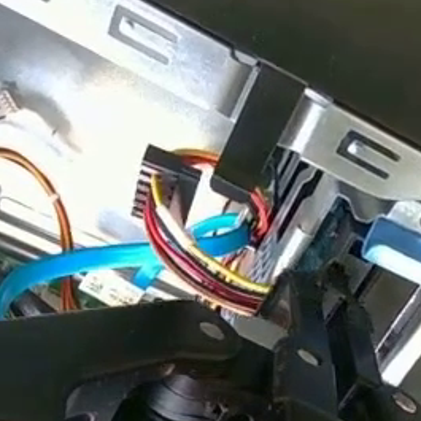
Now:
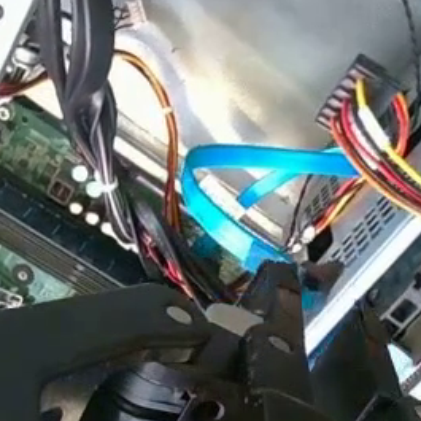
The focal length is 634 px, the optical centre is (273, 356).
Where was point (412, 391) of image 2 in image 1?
out of view
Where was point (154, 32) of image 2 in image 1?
[31, 118]
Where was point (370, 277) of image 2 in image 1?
hidden
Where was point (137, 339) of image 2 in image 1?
on the gripper
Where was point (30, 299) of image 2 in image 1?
out of view
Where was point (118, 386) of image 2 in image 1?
on the gripper
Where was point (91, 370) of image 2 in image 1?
on the gripper
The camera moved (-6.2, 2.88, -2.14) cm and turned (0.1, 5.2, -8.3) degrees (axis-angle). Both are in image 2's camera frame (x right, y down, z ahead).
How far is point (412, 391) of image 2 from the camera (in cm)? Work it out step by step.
In image 1: out of view, so can't triangulate
Estimated depth ≈ 21.1 cm
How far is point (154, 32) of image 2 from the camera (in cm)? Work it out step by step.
In image 1: (31, 118)
Lens distortion: small
With the camera's turn undone = (31, 118) rotated by (-0.1, -5.2, 8.3) degrees = (2, 72)
Shift in x = 2 - 154 = -152 px
Pixels from centre = 2 - 273 = -271 px
Depth = (focal length × move right - pixels from centre × move ahead) / shift = (634 × (-6.2) - (-271) × (-2.14)) / (-152) = (-3930.8 - 579.94) / (-152) = -4510.74 / (-152) = 29.7 cm
